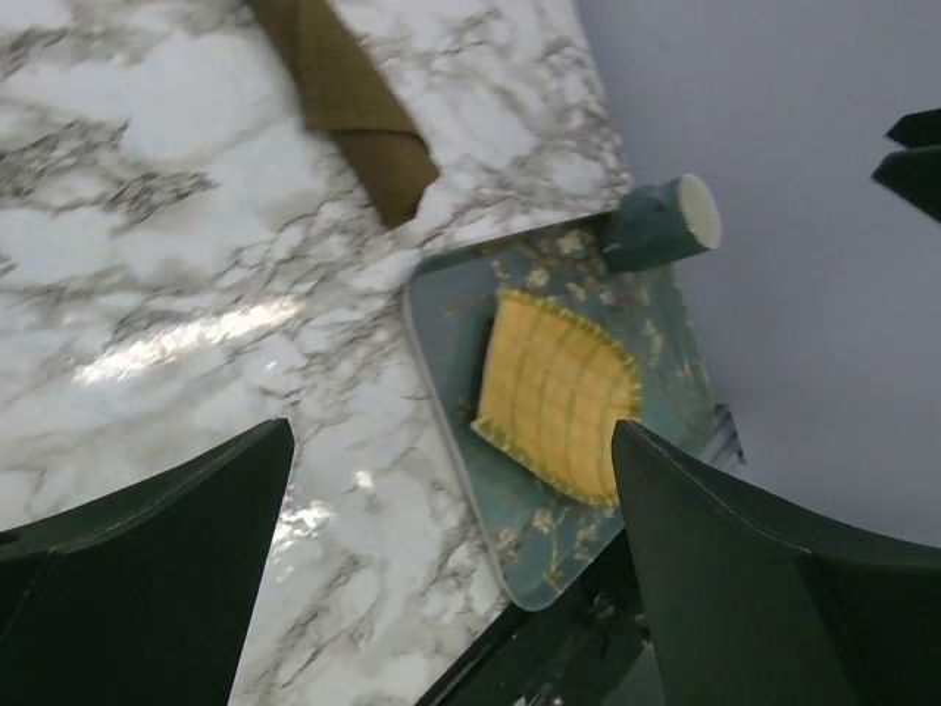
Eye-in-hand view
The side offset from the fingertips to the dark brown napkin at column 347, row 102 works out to 8.2 centimetres to the left.
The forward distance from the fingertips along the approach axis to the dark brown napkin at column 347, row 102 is 31.4 centimetres.
